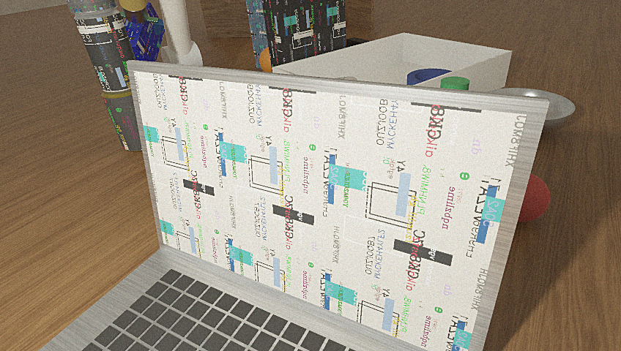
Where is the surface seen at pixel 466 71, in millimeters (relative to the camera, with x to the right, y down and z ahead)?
(296, -197, 689)

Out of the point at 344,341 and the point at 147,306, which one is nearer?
the point at 344,341

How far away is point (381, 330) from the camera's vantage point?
302mm

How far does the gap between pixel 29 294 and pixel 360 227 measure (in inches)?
14.74

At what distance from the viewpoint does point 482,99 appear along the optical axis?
20.7 centimetres

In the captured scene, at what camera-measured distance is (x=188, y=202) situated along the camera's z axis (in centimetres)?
36.9

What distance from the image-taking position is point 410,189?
247mm

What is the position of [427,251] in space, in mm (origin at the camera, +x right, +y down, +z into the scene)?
(82, 54, 256)

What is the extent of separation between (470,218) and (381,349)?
0.140 metres

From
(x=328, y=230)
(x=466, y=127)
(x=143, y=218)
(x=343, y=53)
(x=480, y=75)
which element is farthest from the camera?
(x=343, y=53)

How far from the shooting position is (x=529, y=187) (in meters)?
0.399

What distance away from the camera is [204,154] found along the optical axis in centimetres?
33.3

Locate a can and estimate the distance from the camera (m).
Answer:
[108,49], 0.568 m

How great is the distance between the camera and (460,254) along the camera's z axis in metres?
0.245

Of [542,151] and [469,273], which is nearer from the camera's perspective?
[469,273]

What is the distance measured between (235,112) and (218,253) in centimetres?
15.5

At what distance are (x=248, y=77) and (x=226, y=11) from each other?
1270mm

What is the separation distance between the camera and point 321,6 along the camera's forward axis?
2.644 ft
